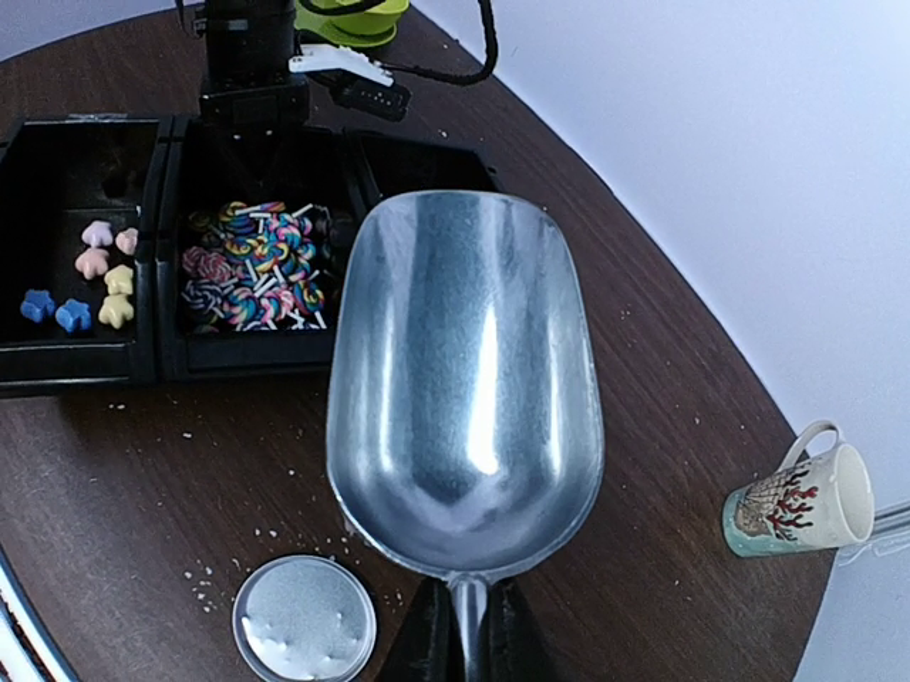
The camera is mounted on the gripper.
Tracing a straight line with your finger from the round metal lid at pixel [304, 617] toward the silver metal scoop at pixel [465, 422], do you move left or right? Format: JSON
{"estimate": "right"}

Turn the picture a quarter turn counterclockwise: would the silver metal scoop at pixel [465, 422] be above or below the round metal lid at pixel [304, 617]? Format: JSON
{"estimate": "above"}

In a depth map where nearer surfaces are rendered brighter, which of the patterned mug at pixel [816, 505] or the silver metal scoop at pixel [465, 422] would appear brighter? Format: JSON
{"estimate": "the silver metal scoop"}

